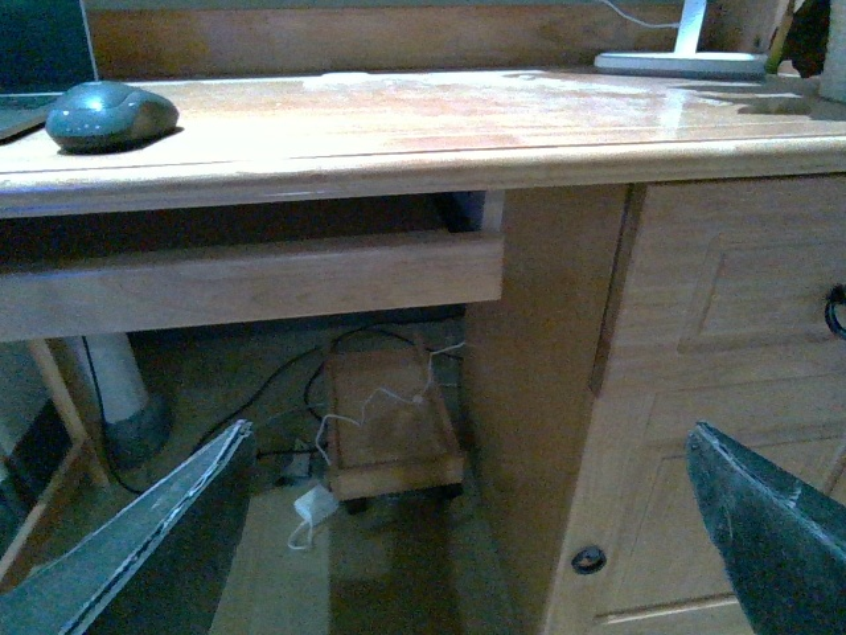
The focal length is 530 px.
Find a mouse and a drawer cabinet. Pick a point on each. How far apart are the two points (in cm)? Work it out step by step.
Mouse: at (110, 114), depth ≈ 32.3 cm
Drawer cabinet: at (713, 397), depth ≈ 47.6 cm
Gap across the image ≈ 49.8 cm
Depth gap = 47.6 - 32.3 = 15.3 cm
Distance = √(gap across the image² + depth gap²) = √(49.8² + 15.3²) = 52.1 cm
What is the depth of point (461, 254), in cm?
34.1
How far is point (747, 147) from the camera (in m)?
0.34
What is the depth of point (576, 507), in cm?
54.4
